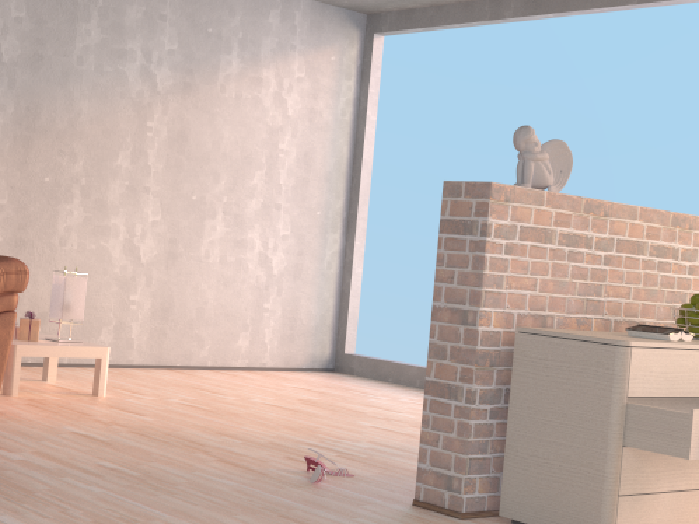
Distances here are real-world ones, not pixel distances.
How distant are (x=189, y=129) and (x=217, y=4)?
0.81 meters

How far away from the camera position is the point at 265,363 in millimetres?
8149

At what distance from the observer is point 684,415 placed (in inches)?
141

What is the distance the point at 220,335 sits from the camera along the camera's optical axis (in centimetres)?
788

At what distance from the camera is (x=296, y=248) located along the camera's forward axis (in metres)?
8.27

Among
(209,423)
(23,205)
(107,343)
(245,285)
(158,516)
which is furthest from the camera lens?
(245,285)

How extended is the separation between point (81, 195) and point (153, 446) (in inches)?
109

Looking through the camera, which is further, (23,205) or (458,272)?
(23,205)

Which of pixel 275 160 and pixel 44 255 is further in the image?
pixel 275 160

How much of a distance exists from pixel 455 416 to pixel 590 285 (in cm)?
72

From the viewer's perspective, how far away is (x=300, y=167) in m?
8.25

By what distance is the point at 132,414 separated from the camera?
5473mm

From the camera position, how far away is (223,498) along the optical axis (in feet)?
12.6

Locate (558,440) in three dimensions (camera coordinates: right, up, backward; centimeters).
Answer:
(62, -54, -384)

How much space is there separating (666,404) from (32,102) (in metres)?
4.12

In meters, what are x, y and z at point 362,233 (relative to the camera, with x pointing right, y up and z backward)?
(0.08, 0.20, -8.56)

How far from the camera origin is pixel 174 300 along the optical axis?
7.61 meters

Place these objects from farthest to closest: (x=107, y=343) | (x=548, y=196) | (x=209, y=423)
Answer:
(x=107, y=343), (x=209, y=423), (x=548, y=196)

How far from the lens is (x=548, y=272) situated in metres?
4.17

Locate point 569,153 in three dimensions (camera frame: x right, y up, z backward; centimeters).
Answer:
(73, 37, -427)

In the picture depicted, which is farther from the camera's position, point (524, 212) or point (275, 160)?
point (275, 160)

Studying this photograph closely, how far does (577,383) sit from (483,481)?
47cm

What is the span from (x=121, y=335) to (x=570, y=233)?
149 inches
